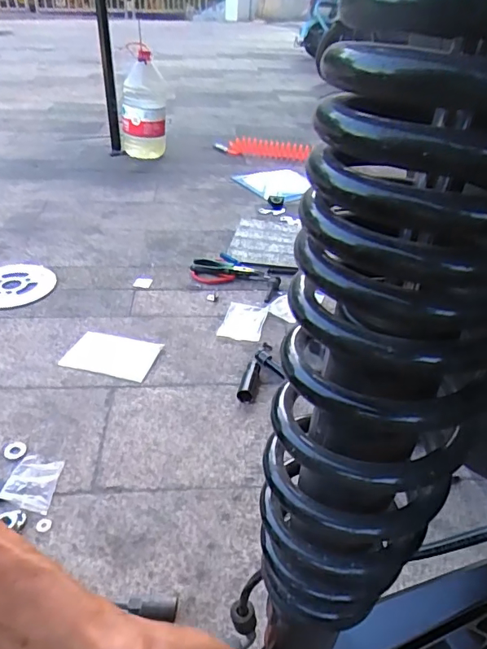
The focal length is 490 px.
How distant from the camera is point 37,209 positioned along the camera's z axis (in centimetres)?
129.7

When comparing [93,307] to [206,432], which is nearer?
[206,432]

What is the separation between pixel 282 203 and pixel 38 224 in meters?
0.652

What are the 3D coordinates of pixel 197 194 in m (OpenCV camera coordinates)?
(-0.133, -0.375, 1.408)

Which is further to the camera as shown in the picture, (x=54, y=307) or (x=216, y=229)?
(x=216, y=229)

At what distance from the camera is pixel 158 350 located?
843 mm

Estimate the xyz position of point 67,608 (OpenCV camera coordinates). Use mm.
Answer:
(-100, 161, 276)

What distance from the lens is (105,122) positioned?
1.913 metres

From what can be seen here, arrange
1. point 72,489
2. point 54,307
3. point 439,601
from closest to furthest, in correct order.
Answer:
1. point 439,601
2. point 72,489
3. point 54,307

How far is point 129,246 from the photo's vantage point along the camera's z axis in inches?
45.61

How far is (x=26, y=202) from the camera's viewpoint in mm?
1328

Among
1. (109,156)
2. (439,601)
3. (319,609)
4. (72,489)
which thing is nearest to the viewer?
(319,609)

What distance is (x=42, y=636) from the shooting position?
27.0cm

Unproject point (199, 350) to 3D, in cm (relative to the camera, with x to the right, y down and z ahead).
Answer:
(-7.6, 4.5, 84.7)

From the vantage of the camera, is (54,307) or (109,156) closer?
(54,307)

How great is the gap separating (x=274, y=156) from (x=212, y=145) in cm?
23.3

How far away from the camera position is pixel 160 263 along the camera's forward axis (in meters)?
1.084

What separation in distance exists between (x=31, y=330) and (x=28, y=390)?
0.540 feet

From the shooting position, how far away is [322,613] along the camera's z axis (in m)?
0.166

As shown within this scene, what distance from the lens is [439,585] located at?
0.864 feet

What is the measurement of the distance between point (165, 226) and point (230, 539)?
838mm

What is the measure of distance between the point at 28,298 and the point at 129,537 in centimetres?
58.3

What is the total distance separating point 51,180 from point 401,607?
146.0 centimetres
